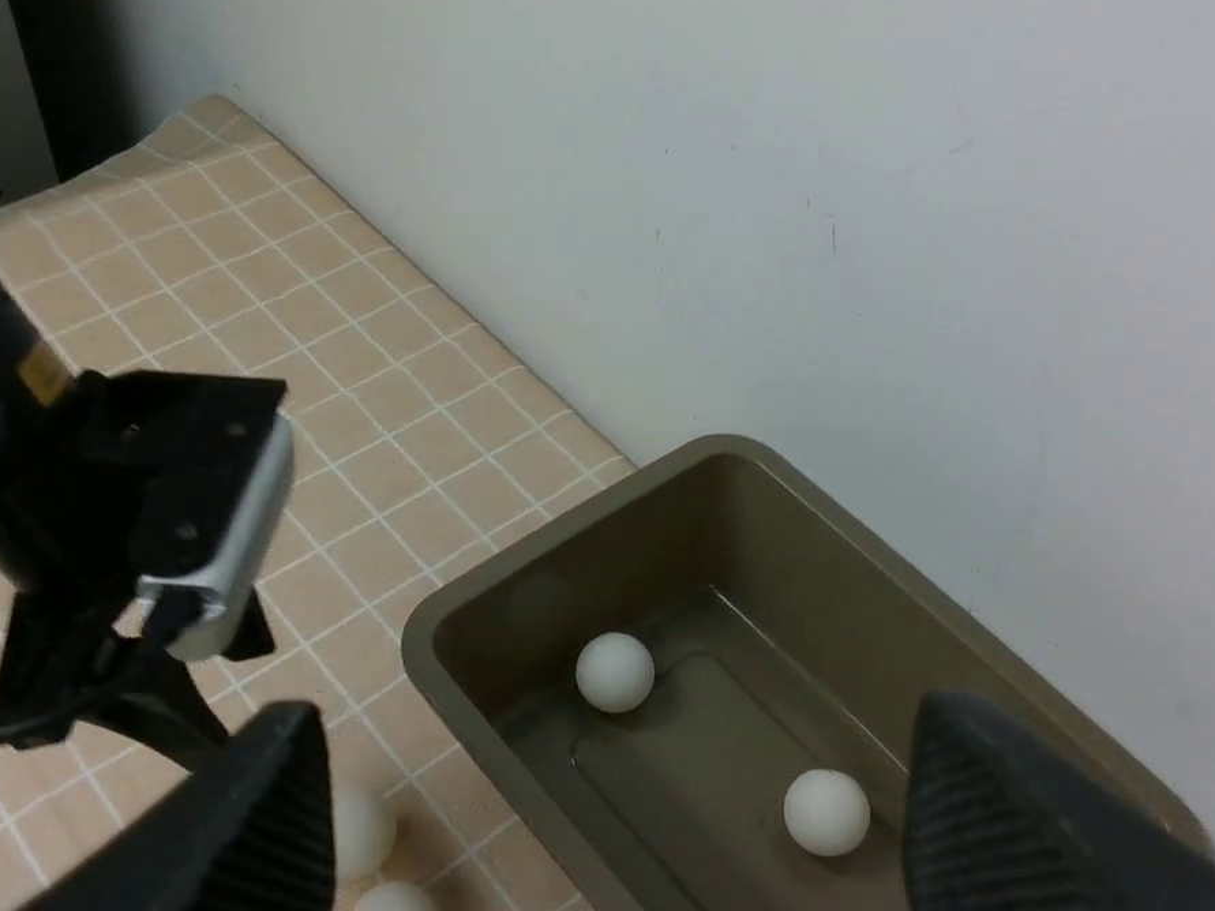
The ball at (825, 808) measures 4.0 centimeters across.
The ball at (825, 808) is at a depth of 57.8 centimeters.
